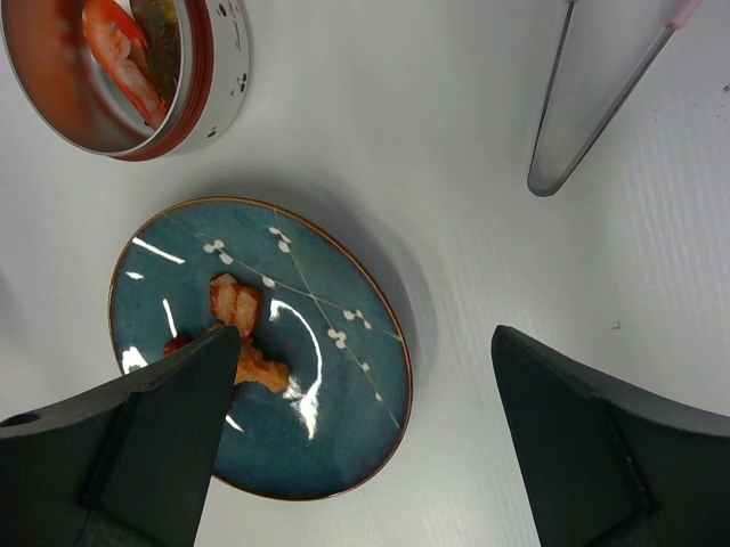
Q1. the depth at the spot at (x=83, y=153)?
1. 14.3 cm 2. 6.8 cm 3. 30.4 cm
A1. 3

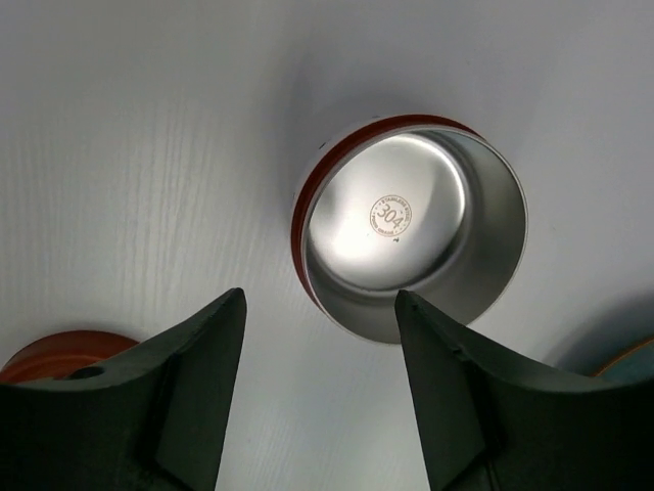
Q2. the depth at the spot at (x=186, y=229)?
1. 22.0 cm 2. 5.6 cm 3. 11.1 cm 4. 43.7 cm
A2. 1

